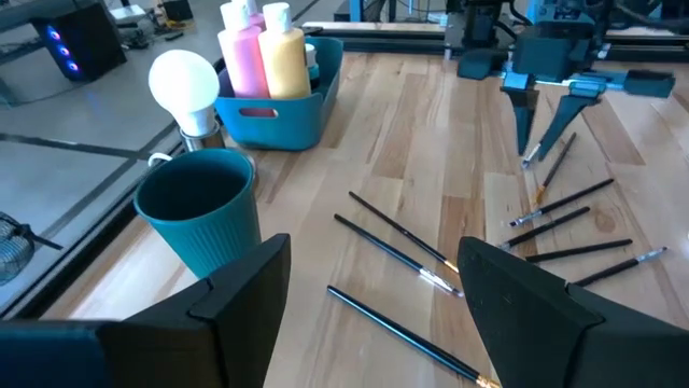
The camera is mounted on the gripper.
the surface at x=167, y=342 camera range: 2 in
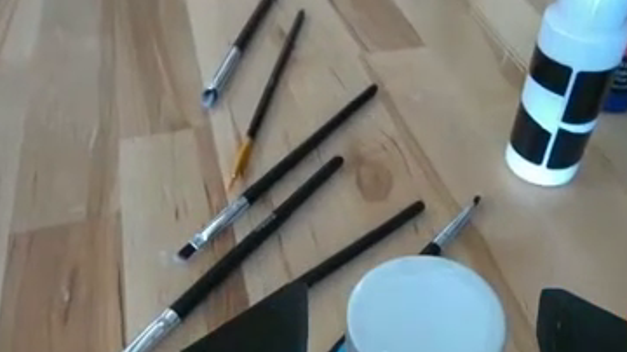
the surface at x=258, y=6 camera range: 15 in
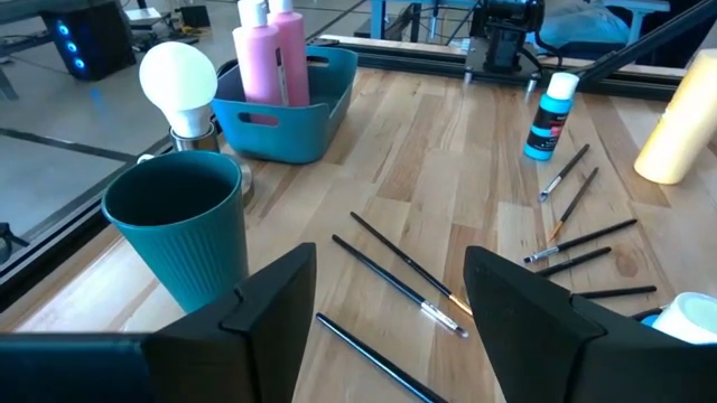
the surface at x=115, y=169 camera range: 77 in
